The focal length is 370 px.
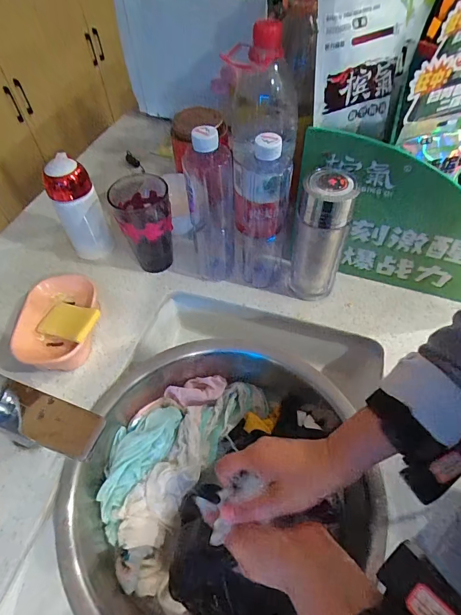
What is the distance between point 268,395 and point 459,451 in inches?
10.79

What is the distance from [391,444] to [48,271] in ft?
1.864

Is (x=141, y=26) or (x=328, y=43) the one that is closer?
(x=328, y=43)

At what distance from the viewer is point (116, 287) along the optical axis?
59.8 cm

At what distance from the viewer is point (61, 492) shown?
42.9 cm

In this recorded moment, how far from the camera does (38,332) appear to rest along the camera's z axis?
20.27 inches

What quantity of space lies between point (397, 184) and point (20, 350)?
1.736 ft

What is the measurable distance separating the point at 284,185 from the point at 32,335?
404 millimetres

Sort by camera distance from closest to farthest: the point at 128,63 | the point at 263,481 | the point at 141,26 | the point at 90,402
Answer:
1. the point at 263,481
2. the point at 90,402
3. the point at 141,26
4. the point at 128,63

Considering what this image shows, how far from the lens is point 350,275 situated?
598mm

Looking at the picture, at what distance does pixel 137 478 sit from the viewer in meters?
0.458

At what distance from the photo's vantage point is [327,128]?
0.442 meters

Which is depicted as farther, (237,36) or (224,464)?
(237,36)

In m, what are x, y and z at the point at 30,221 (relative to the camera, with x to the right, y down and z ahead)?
(-0.381, -0.164, 0.705)

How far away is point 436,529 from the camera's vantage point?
387 mm

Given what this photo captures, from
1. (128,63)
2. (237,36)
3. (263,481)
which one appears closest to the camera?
(263,481)

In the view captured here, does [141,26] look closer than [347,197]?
No

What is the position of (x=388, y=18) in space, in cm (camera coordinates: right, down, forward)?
(17.3, -31.8, 40.6)

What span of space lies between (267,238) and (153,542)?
459 mm

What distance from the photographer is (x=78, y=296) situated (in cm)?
55.9

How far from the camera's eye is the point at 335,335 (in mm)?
555

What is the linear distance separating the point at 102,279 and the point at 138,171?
0.311 meters

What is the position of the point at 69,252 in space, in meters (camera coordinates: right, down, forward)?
(-0.289, -0.099, 0.664)
